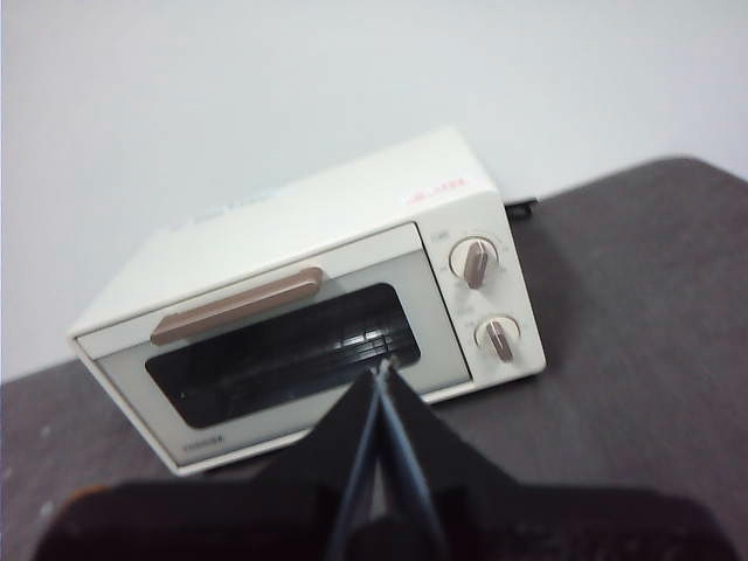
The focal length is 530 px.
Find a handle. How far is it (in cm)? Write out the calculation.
Position in the image: (185, 324)
Endpoints: (151, 335), (322, 277)
Apparent size = √((322 - 151)² + (335 - 277)²) = 181 px
Physical size ≈ 13.4 cm
Distance = focal length · physical size / apparent size = 530 · 13.4 / 181 = 39.2 cm
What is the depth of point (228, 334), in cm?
43.1
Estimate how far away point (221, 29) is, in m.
0.66
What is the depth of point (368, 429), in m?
0.10
